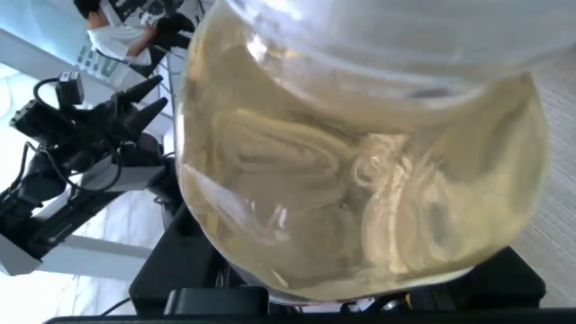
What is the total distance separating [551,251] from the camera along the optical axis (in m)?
0.328

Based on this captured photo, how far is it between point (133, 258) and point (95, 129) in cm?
100.4

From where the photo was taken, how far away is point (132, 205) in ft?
7.276

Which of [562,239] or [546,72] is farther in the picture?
[546,72]

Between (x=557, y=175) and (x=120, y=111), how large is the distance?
0.596 m

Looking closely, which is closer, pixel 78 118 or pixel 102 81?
pixel 78 118

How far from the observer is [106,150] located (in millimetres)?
452

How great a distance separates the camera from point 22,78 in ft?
4.767

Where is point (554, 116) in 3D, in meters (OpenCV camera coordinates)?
(0.346, -0.057, 0.379)

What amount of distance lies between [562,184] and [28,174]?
0.713m

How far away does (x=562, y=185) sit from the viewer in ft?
1.132

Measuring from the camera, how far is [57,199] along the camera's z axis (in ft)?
1.584

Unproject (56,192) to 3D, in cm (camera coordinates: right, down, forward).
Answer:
(-35.6, 4.9, 45.1)

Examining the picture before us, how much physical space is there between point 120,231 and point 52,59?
48.18 inches

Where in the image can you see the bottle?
(361, 180)

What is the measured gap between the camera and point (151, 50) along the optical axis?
6.011 ft

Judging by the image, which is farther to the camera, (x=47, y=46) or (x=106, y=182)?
(x=47, y=46)

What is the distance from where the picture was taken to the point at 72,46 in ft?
5.603
